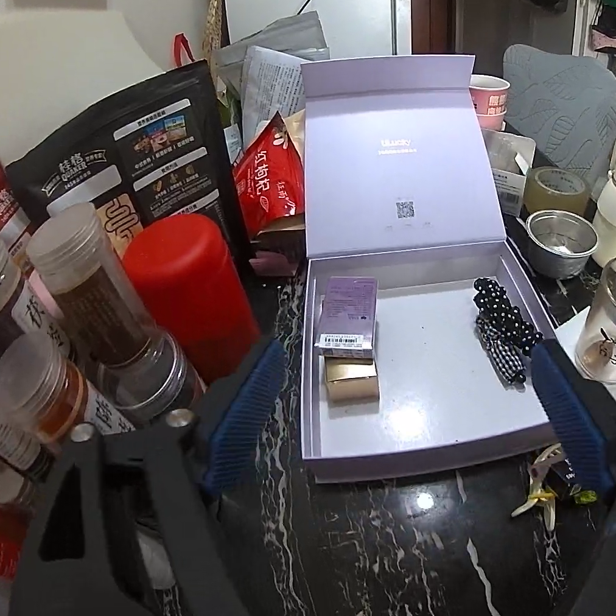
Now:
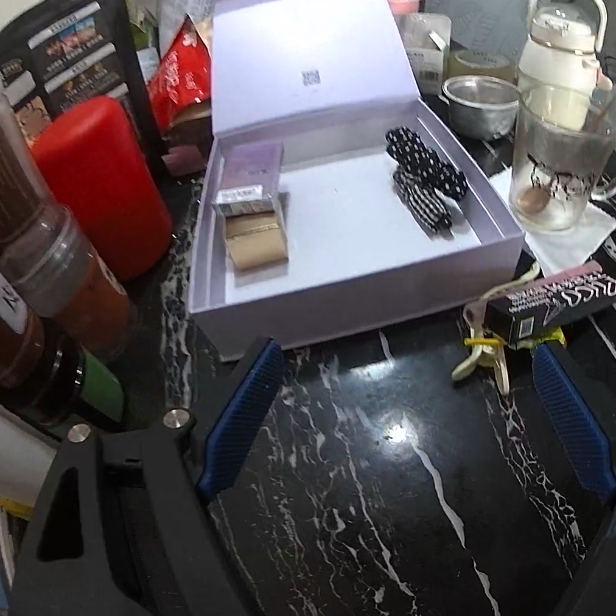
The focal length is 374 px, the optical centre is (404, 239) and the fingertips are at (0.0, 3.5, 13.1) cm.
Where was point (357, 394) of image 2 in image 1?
[434, 522]
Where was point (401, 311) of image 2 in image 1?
[476, 457]
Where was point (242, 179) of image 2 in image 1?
[343, 322]
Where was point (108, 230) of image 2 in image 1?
[203, 348]
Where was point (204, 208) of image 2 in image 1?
[308, 350]
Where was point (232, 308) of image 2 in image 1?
[339, 459]
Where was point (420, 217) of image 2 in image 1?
[498, 368]
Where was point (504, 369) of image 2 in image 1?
[553, 512]
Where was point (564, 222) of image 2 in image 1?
out of view
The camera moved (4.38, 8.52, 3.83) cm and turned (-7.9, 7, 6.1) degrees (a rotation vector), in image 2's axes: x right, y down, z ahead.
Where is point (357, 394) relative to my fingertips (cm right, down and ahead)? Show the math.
Same point in image 1: (434, 522)
Lens distortion: too large to triangulate
Estimated depth ≈ 21.9 cm
Right of the camera ≈ -2.9 cm
Down from the camera ≈ 9.7 cm
From the fingertips = (right, down, depth) - fingertips = (-2.9, 9.7, 21.9) - (0.0, 3.5, 13.1) = (-2.9, 6.2, 8.8) cm
Between the fingers? no
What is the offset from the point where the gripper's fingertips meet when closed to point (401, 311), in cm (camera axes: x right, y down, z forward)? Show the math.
Same point in image 1: (476, 457)
Lens distortion: too large to triangulate
Estimated depth ≈ 24.9 cm
Right of the camera = (x - centre x) · depth / focal length = (401 - 404) · 24.9 / 374 = -0.2 cm
Down from the camera = (y - centre y) · depth / focal length = (311 - 239) · 24.9 / 374 = 4.8 cm
From the fingertips = (right, down, depth) - fingertips = (-0.2, 4.8, 24.9) - (0.0, 3.5, 13.1) = (-0.2, 1.3, 11.8) cm
Between the fingers? no
